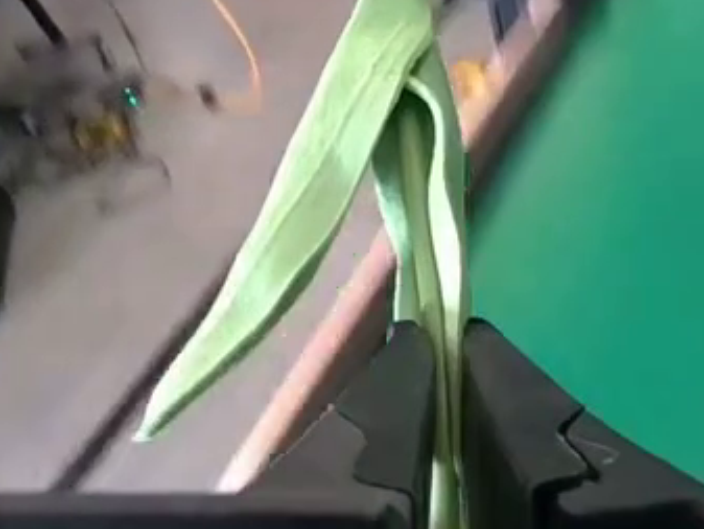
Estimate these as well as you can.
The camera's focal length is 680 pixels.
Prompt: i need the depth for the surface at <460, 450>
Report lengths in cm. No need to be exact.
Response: around 9 cm

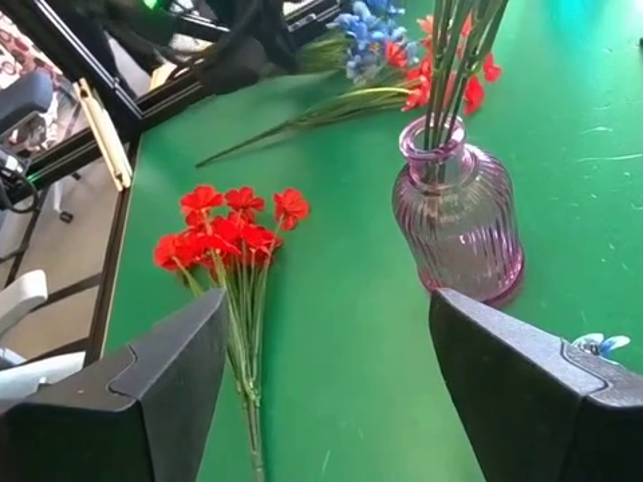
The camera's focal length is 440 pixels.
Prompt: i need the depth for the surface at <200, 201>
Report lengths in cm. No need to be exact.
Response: around 35 cm

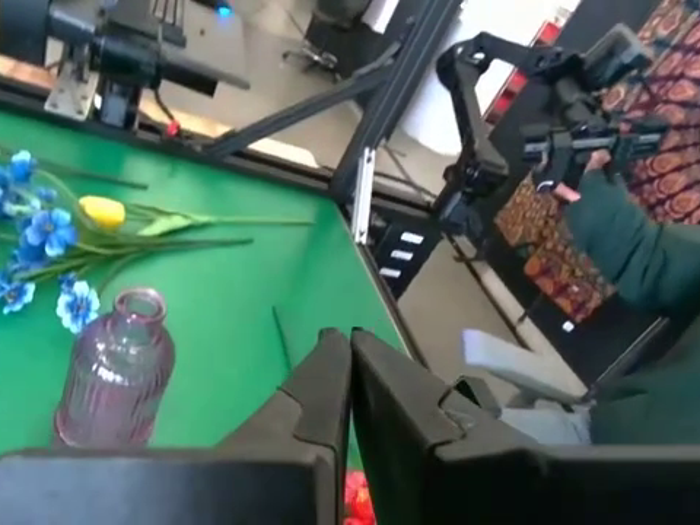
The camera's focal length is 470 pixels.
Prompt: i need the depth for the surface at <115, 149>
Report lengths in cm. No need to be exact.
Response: around 61 cm

